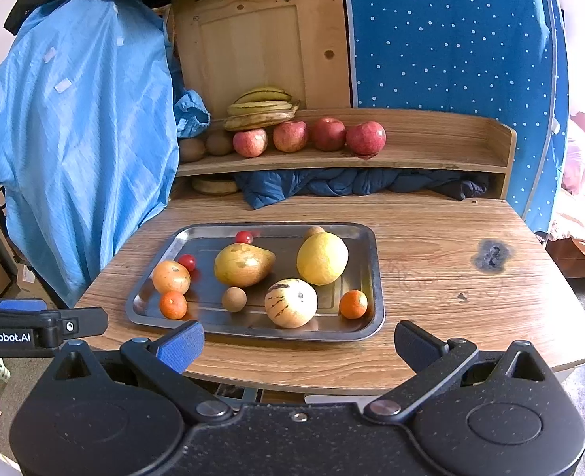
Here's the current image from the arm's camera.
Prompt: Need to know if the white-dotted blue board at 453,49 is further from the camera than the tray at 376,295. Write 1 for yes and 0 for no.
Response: 1

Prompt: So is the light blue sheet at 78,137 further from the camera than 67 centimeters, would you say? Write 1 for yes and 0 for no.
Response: 0

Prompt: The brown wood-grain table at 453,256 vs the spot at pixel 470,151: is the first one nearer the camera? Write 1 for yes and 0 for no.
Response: 1

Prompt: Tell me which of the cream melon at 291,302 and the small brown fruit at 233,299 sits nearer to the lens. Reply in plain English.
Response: In this photo, of the cream melon at 291,302 and the small brown fruit at 233,299, the one closer to the camera is the cream melon.

